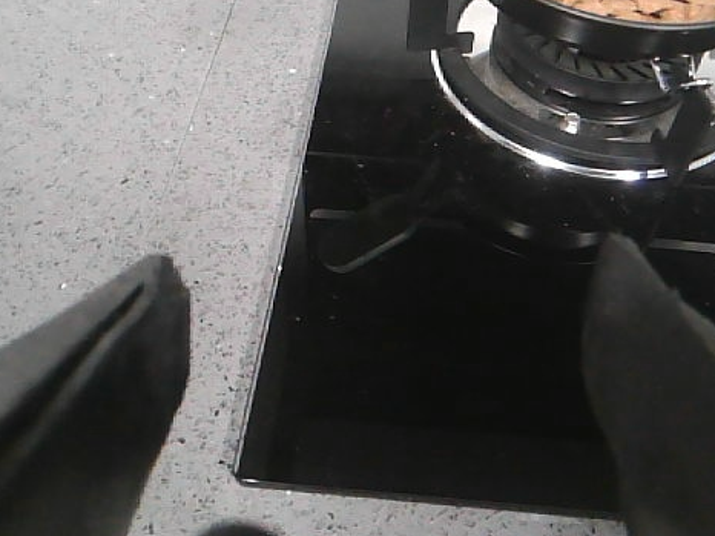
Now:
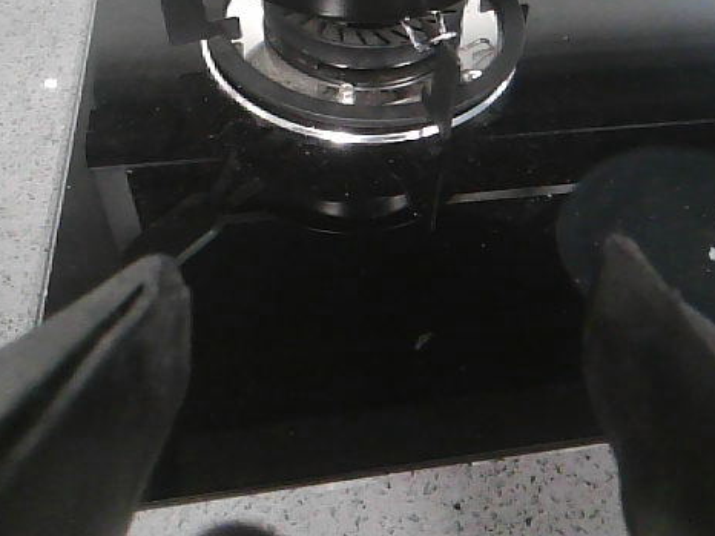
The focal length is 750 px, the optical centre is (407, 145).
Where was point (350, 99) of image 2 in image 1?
[574, 128]
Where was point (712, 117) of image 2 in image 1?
out of view
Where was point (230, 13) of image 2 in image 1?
[462, 26]
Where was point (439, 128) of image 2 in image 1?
[668, 173]
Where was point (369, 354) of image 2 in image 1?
[580, 391]
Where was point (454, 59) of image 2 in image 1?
[707, 107]
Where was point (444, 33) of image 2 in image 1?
[697, 78]
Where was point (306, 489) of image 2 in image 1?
[511, 514]
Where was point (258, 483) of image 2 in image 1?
[466, 496]
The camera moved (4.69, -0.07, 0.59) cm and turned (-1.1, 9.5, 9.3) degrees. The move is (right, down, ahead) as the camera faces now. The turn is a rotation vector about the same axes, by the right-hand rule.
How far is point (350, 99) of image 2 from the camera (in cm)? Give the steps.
Match in image 1: (574, 128)
Lens distortion: small
With the camera's turn undone = (574, 128) rotated by (1.1, -9.5, -9.3) degrees = (442, 98)
Shift in x = 442 − 350 = 92 px
Pixels from centre = 442 − 407 = 35 px
Depth = (focal length × move right − pixels from centre × move ahead) ÷ shift = (750 × 4.69 − 35 × 0.59) ÷ 92 = (3517.5 − 20.65) ÷ 92 = 3496.85 ÷ 92 = 38.0 cm
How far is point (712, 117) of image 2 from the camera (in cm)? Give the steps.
Match in image 1: out of view, so can't triangulate
Depth by eye ≈ 40.1 cm
